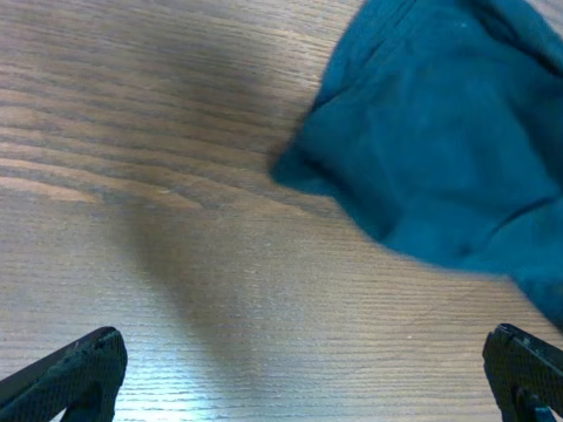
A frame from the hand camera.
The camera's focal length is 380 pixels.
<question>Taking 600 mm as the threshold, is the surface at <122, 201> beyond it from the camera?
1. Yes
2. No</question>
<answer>2</answer>
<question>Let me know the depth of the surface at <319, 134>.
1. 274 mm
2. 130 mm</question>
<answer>1</answer>
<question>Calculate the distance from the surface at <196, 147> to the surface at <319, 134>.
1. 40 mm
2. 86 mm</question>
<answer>2</answer>
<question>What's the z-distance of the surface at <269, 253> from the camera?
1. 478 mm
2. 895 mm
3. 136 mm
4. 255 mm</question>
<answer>4</answer>
